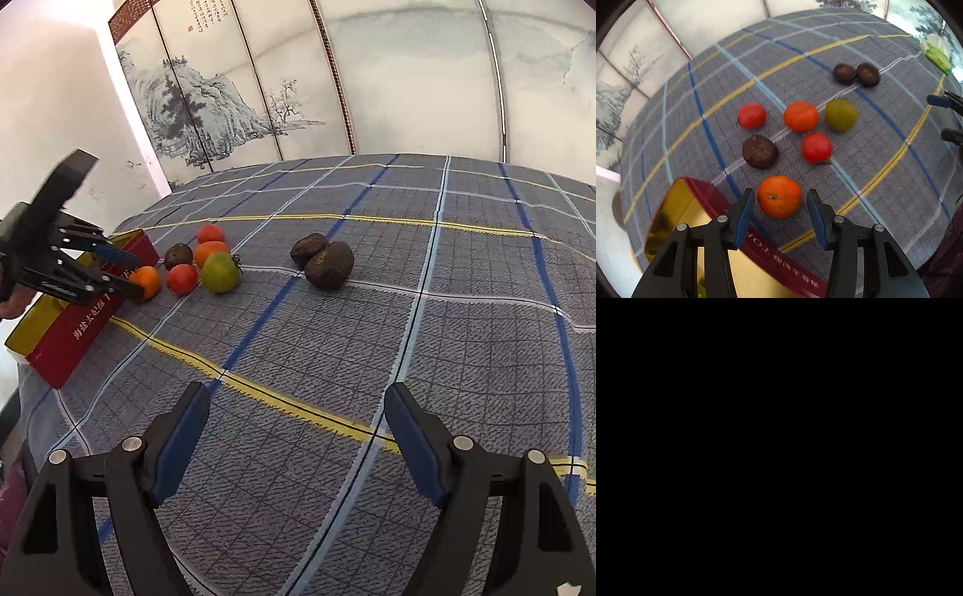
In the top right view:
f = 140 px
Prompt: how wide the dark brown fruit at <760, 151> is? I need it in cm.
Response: 3.9 centimetres

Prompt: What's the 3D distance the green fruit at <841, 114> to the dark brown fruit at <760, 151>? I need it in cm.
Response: That's roughly 8.8 centimetres.

